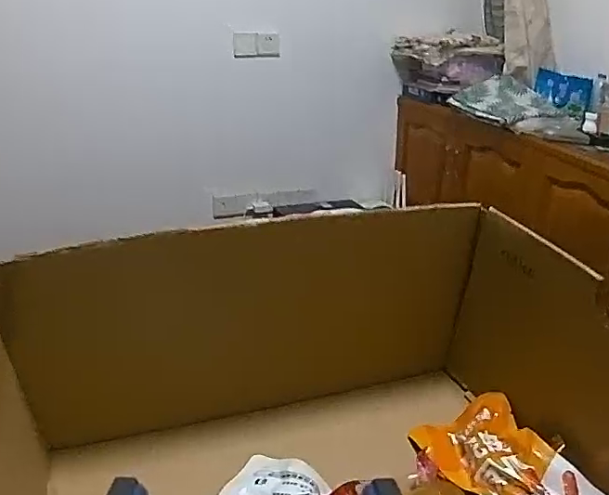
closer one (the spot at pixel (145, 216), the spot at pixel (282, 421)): the spot at pixel (282, 421)
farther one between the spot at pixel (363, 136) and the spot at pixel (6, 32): the spot at pixel (363, 136)
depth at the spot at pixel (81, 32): 1.70 meters
